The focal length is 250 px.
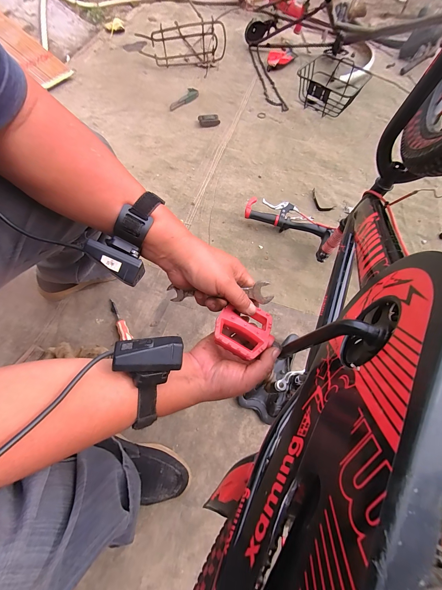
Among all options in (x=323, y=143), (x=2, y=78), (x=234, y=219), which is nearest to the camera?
(x=2, y=78)

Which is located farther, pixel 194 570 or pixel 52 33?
pixel 52 33

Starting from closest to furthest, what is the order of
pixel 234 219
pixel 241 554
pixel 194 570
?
pixel 241 554, pixel 194 570, pixel 234 219

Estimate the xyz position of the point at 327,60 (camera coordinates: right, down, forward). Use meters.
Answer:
(0.499, -1.094, 1.156)

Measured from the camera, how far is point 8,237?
325mm

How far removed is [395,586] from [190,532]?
0.583 meters

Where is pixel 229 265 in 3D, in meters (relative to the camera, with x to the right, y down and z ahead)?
(0.010, -0.037, 0.313)

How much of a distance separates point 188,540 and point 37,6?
215.5 centimetres

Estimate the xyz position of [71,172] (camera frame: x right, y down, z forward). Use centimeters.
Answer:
(-15.3, -12.5, 25.3)

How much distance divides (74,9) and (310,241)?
1.748m

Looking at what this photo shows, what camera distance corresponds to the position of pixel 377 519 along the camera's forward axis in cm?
11.9

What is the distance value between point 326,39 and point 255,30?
0.355 m

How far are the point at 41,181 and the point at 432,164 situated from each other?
479 millimetres

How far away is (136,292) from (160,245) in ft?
1.563

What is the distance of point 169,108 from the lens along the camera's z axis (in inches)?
42.34

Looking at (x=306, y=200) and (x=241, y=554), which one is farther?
(x=306, y=200)

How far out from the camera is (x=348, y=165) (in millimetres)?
959

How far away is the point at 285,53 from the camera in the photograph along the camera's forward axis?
1.216 m

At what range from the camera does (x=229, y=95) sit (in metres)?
1.137

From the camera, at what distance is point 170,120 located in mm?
1059

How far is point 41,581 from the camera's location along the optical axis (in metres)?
0.185

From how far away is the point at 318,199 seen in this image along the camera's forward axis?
0.896 meters

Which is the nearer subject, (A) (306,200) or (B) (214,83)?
(A) (306,200)
